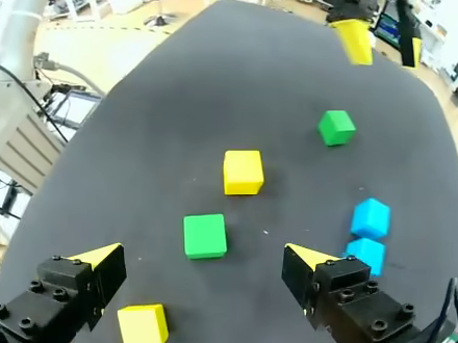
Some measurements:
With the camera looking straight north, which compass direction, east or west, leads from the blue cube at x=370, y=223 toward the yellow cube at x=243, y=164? West
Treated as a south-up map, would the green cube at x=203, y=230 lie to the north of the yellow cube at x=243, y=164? Yes
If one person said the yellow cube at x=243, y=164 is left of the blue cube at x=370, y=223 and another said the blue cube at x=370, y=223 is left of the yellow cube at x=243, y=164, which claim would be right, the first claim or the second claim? The first claim
